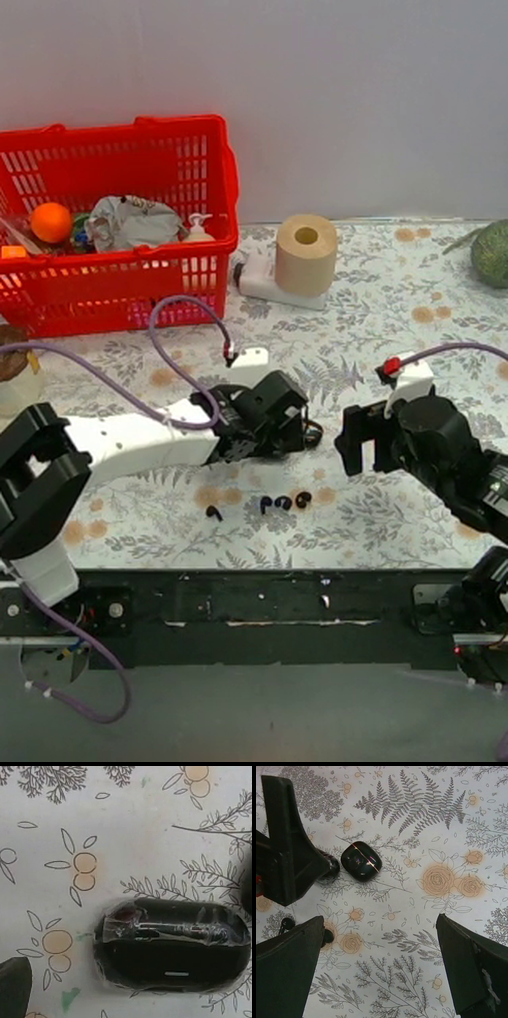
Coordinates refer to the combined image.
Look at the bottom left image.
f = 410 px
Query: What's the camera's distance to the oblong case at pixel (172, 946)? Answer in a sentence.
Result: The estimated depth of the oblong case at pixel (172, 946) from the camera is 15.7 centimeters.
Query: Please tell me the depth of the surface at (24, 893) as seen from the camera. Answer in a sentence.
Result: Relative to the camera, the surface at (24, 893) sits at a depth of 17.5 centimeters.
Query: Can you tell if the surface at (160, 885) is more than 30 centimeters away from the camera?
Result: No
Query: Let me check the distance from the surface at (113, 818) to the oblong case at pixel (172, 946). Answer in a sentence.
Result: The oblong case at pixel (172, 946) lies at a distance from the surface at (113, 818) of about 5.9 centimeters.
Query: What's the range from the camera to the surface at (56, 1013)? Answer in a sentence.
Result: By my estimate, the surface at (56, 1013) is 18.4 centimeters from the camera.
Query: distance from camera to the surface at (147, 907)? Tell me briefly.
Result: The depth at the surface at (147, 907) is 16.1 centimeters.
Query: For this image, determine the depth of the surface at (113, 818). Answer in a sentence.
Result: By my estimate, the surface at (113, 818) is 17.3 centimeters from the camera.
Query: How far does the surface at (160, 885) sit from the surface at (24, 893)? Answer in a sentence.
Result: Going straight from the surface at (24, 893) to the surface at (160, 885) covers 5.8 centimeters.
